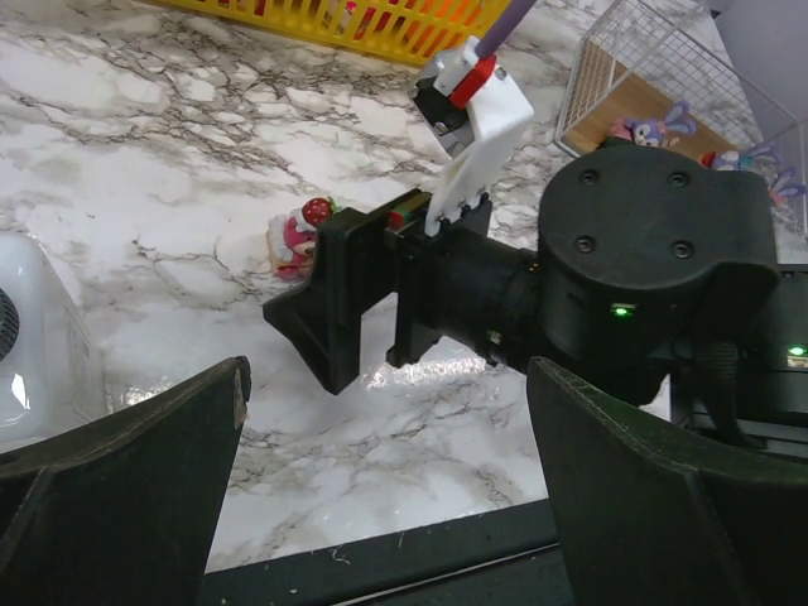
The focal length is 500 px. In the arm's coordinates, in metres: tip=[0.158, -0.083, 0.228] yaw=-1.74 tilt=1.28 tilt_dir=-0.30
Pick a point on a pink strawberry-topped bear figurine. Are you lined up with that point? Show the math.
Pink strawberry-topped bear figurine: at (291, 234)
Where the gripper would land if lowered straight down: (271, 445)
Gap right in the image ≈ -0.006 m, ignoring height (the point only appears right of the landing spot because of the viewpoint)
Gap up in the image ≈ 0.139 m
Image right, in the arm's axes = (cos(yaw), sin(yaw)) = (cos(-1.74), sin(-1.74)) = (-0.168, -0.986)
Image up, in the arm's axes = (-sin(yaw), cos(yaw)) = (0.986, -0.168)
Move = gap right · image right + gap up · image up = -0.006 · (-0.168, -0.986) + 0.139 · (0.986, -0.168) = (0.138, -0.017) m
New position = tip + move = (0.158, -0.083) + (0.138, -0.017) = (0.296, -0.100) m
Length of the move = √(0.138² + (-0.017)²) = 0.139 m
Lined up (within 0.02 m)? 0.139 ≥ 0.02, so no
